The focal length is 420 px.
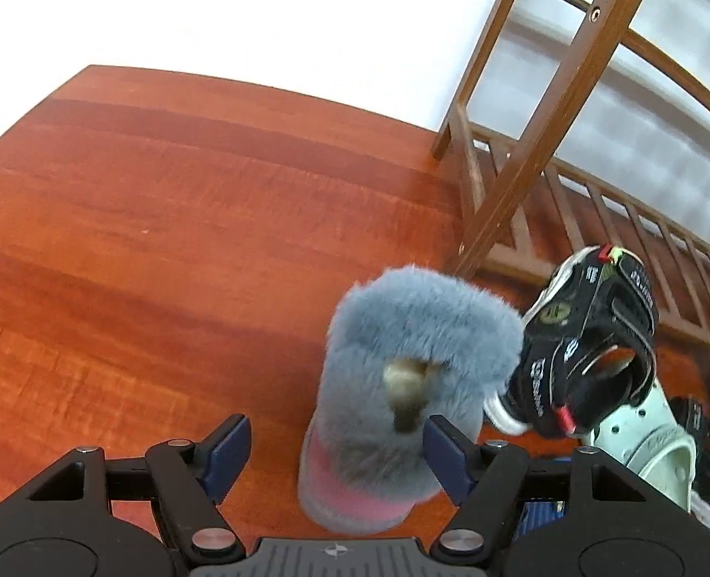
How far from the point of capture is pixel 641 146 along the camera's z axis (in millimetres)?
453

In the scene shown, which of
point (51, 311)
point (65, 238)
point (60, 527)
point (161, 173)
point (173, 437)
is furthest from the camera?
point (161, 173)

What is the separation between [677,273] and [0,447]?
76.9 cm

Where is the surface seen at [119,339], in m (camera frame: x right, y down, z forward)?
(-0.156, 0.032, 0.248)

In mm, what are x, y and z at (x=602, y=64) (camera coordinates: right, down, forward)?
(131, -121, 172)

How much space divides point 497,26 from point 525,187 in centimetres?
22.0

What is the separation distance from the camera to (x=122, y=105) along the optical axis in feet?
1.347

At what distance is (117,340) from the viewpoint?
247 millimetres

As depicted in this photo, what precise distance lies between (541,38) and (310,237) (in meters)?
0.356

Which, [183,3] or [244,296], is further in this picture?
[183,3]

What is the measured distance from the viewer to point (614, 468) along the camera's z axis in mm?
78

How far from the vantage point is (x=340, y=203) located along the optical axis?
380 millimetres

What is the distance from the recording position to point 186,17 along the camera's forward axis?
423mm

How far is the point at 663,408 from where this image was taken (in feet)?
0.824

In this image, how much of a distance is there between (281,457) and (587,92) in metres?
0.271

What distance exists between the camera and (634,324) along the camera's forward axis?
0.747 ft

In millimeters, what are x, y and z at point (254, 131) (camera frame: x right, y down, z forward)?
(-105, -169, 421)

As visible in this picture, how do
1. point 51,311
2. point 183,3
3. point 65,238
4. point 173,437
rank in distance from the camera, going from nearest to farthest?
point 173,437 → point 51,311 → point 65,238 → point 183,3

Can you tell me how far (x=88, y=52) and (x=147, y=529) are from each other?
614 millimetres

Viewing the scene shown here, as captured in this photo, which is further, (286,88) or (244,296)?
(286,88)

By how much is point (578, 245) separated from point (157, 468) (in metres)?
0.390

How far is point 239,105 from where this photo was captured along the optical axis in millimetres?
449

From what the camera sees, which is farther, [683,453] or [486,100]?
[486,100]
